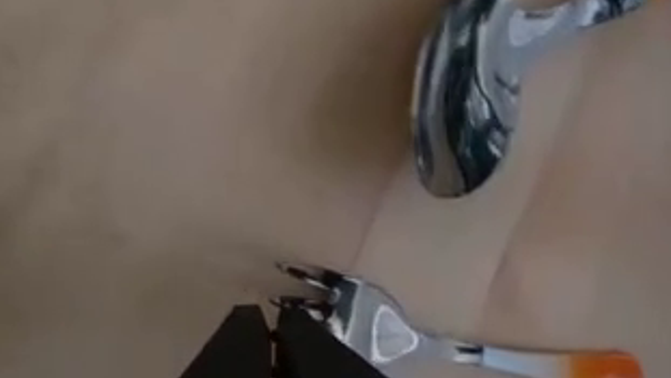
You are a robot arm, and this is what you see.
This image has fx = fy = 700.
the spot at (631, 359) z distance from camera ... 23 centimeters
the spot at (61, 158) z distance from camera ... 10 centimeters
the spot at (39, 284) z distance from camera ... 10 centimeters
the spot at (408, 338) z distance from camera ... 16 centimeters
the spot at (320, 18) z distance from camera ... 13 centimeters
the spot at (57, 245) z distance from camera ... 10 centimeters
